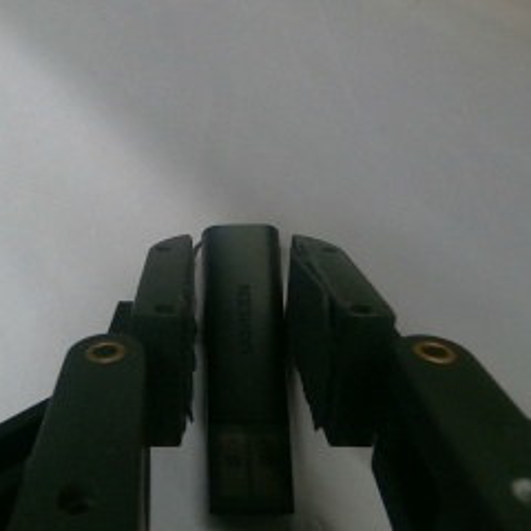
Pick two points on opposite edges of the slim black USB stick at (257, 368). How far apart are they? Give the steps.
Real span ~ 1.4 cm
Endpoints: (207, 370), (285, 368)
Span in pixels = sqrt((285 - 207)**2 + (370 - 368)**2) = 78 px
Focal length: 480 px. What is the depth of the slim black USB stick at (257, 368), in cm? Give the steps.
Depth = focal length * real span / span in pixels = 480 * 1.4 / 78 = 8.6 cm
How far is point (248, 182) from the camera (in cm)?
13.1
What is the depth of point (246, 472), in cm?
9.1
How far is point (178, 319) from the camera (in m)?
0.07
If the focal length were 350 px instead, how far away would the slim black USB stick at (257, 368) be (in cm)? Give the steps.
Depth = focal length * real span / span in pixels = 350 * 1.4 / 78 = 6.3 cm
